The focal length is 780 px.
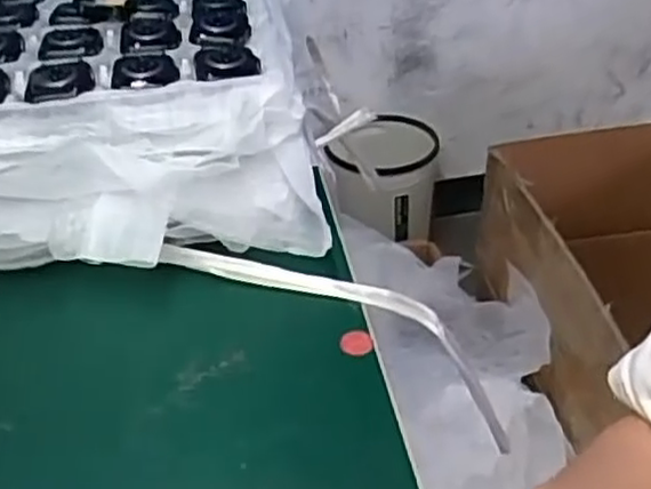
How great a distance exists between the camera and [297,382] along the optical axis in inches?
15.52

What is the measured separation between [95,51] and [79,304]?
0.159 m

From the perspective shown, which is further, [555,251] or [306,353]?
[555,251]

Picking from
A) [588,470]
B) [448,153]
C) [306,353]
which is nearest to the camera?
[588,470]

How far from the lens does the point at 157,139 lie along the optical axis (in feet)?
1.407

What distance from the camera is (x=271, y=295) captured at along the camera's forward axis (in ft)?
1.445

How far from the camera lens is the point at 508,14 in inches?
46.29

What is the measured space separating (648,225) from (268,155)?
0.758 m

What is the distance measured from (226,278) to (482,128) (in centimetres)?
96.0

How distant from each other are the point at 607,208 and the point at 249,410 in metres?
0.769

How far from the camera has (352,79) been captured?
118.8cm

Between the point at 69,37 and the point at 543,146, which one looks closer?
the point at 69,37

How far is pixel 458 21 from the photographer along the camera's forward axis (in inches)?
45.57

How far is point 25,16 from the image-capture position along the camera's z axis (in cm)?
50.5

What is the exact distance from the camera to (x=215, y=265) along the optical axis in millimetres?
448

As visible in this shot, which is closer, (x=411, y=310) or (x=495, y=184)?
(x=411, y=310)

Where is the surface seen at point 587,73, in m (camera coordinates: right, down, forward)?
(0.438, -0.287, 1.300)

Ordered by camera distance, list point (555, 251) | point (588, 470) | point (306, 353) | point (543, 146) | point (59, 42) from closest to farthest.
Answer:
point (588, 470) → point (306, 353) → point (59, 42) → point (555, 251) → point (543, 146)

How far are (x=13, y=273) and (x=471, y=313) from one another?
62.7cm

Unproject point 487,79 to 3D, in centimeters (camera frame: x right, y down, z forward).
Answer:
(26.2, -26.9, 125.8)

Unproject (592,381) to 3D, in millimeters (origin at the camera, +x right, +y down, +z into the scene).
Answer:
(277, 140, 836)

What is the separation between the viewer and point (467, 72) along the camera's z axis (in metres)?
1.239

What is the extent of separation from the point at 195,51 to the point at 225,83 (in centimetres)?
4.8
